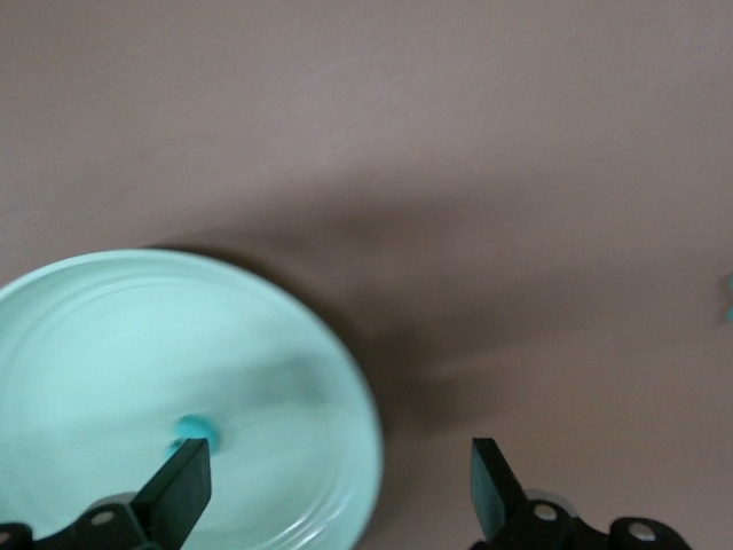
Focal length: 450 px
sensor-to-green plate at 138,331 distance: 8 in.
TCP correction for the green plate at 138,331: Left 4 in, up 1 in.
